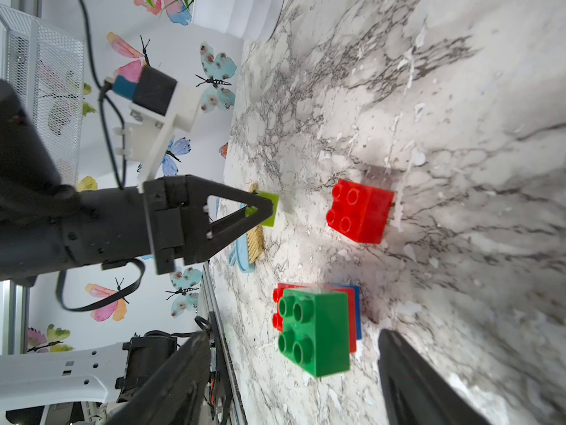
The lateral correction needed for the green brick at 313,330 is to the right.
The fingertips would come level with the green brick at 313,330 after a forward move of 10 mm.
